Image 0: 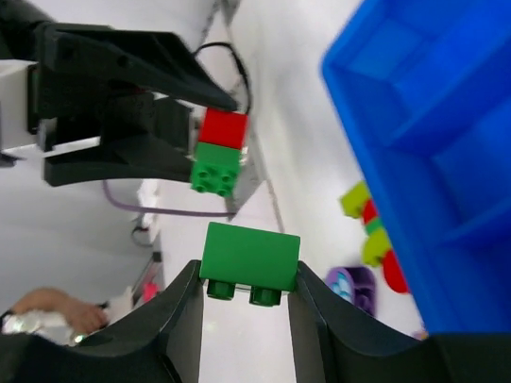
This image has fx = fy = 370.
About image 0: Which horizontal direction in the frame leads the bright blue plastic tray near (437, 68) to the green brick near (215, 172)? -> Left
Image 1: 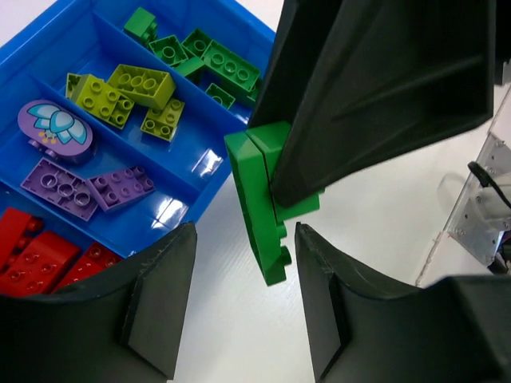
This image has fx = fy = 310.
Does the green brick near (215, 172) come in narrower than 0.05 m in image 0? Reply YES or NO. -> YES
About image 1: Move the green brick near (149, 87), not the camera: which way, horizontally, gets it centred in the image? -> Right
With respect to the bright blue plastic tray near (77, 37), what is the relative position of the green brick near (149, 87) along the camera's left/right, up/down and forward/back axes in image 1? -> Right by 0.060 m, down by 0.039 m and forward by 0.023 m
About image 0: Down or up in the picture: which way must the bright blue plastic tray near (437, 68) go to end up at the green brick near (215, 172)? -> Down
